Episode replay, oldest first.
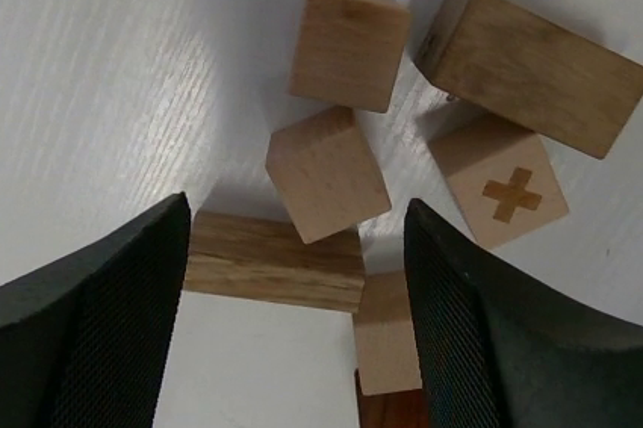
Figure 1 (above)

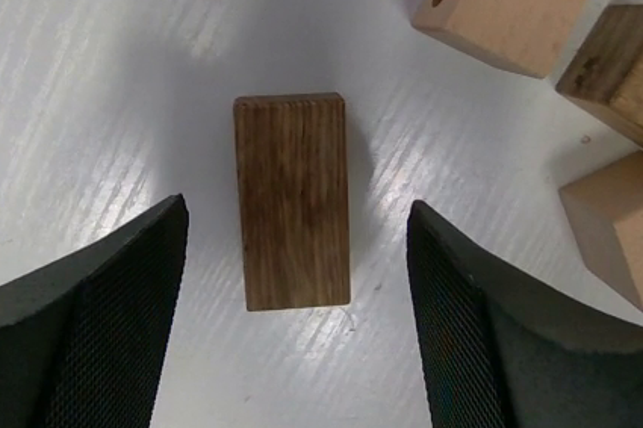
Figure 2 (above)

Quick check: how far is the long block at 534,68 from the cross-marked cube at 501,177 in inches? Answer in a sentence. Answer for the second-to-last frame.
That's roughly 1.3 inches.
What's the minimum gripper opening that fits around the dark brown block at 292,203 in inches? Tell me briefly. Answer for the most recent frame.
1.2 inches, roughly.
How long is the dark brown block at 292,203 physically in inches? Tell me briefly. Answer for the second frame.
Around 2.4 inches, longest side.
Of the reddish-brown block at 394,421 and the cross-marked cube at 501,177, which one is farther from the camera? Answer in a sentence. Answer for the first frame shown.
The reddish-brown block, it's more distant.
